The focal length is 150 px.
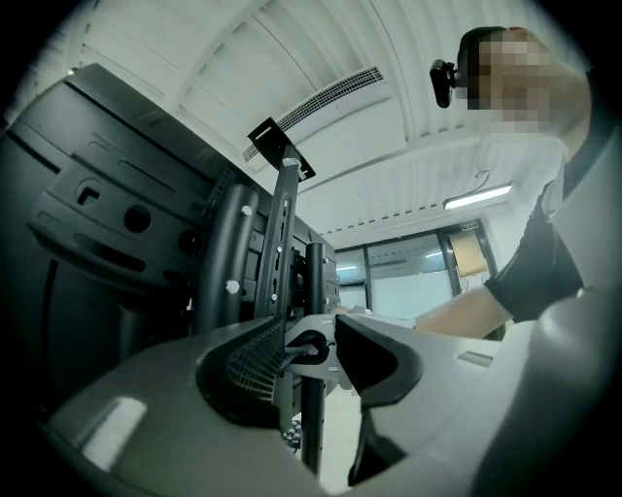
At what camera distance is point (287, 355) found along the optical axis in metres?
0.18

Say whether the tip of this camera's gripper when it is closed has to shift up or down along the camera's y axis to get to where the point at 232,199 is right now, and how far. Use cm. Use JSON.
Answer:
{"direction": "up", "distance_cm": 11.1}

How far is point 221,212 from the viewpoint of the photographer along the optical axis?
16.0 cm

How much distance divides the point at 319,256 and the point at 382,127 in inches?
51.31

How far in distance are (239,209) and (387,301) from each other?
3.28 metres

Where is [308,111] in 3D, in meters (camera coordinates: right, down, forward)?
(-0.011, -1.032, 0.892)

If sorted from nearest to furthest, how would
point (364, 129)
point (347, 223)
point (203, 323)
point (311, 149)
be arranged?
1. point (203, 323)
2. point (364, 129)
3. point (311, 149)
4. point (347, 223)

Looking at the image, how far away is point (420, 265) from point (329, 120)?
9.976 ft

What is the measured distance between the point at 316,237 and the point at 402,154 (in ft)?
4.78

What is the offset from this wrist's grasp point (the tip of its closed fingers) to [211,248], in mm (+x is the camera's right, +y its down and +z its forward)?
(-115, -50, 32)

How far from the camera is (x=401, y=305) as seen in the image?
2532 millimetres

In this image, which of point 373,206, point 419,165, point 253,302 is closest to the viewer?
point 253,302

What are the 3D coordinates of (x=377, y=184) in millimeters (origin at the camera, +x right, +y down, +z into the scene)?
(994, -896, 1966)

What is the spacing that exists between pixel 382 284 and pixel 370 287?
25.8cm

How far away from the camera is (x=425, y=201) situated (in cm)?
220.6

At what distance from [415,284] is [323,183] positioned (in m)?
2.60

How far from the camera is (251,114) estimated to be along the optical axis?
1073 mm

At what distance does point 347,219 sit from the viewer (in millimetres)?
2936

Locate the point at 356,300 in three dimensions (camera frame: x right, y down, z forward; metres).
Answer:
(1.027, 1.226, 3.079)

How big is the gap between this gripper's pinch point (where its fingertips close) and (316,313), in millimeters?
200

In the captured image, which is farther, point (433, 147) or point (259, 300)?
point (433, 147)

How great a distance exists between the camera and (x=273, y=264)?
261 mm

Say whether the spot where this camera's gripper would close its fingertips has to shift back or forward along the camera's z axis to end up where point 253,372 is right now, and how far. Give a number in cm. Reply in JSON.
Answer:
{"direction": "back", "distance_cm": 3.9}

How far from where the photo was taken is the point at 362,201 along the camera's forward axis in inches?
92.98

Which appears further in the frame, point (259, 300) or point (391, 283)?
point (391, 283)

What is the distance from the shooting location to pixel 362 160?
1277 mm

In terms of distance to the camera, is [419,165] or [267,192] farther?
[419,165]
